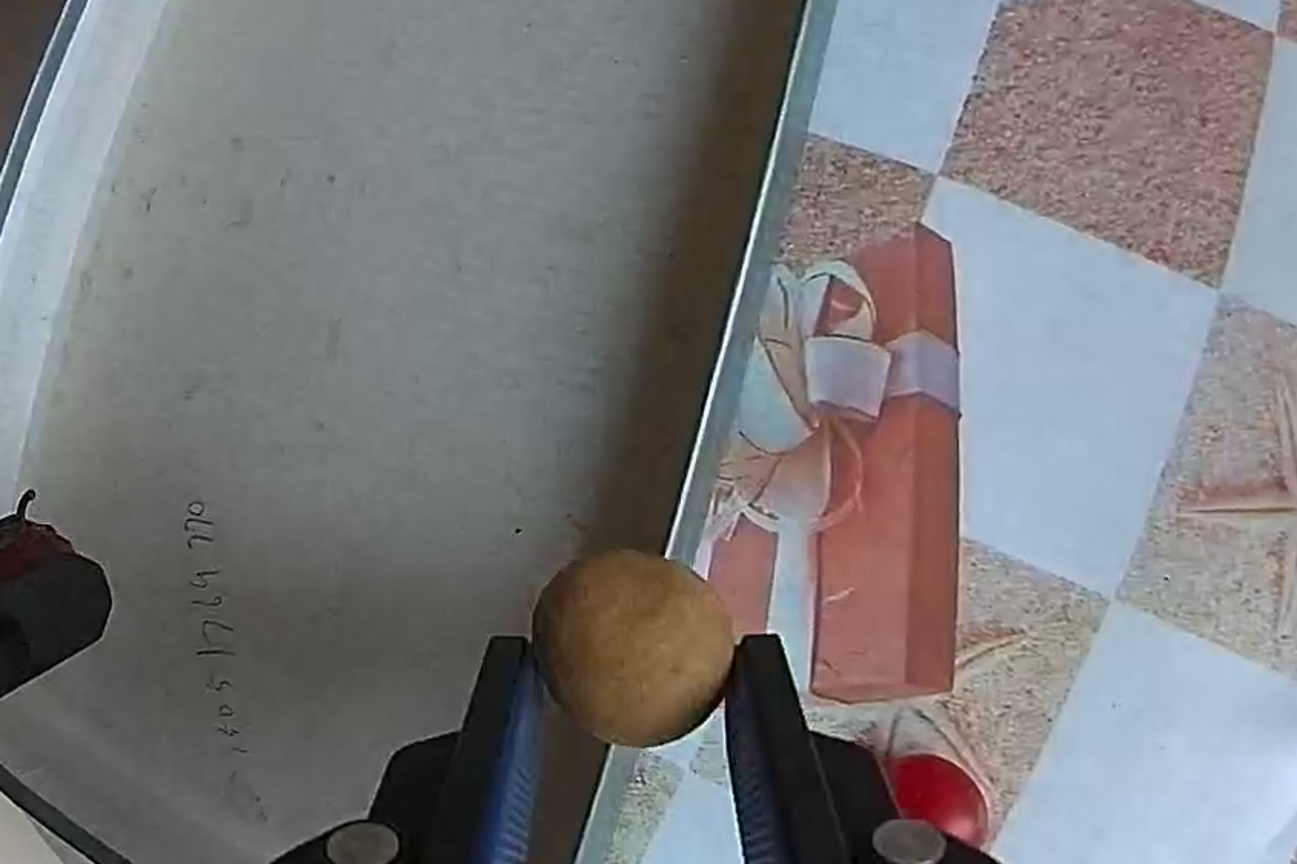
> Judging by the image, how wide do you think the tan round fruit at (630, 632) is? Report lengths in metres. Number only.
0.025
